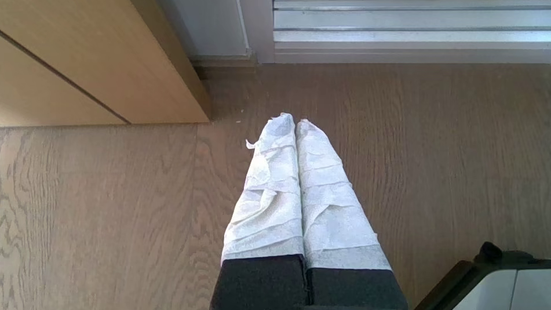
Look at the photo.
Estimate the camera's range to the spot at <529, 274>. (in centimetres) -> Around 43.5 cm.
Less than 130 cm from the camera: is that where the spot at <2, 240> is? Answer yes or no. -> Yes.
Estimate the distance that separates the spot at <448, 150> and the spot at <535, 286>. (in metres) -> Around 0.339 m.
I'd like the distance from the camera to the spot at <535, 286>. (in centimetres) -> Around 43.5 cm.
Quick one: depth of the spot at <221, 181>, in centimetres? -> Around 71.6 cm.
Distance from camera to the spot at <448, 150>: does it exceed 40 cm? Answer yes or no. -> Yes.
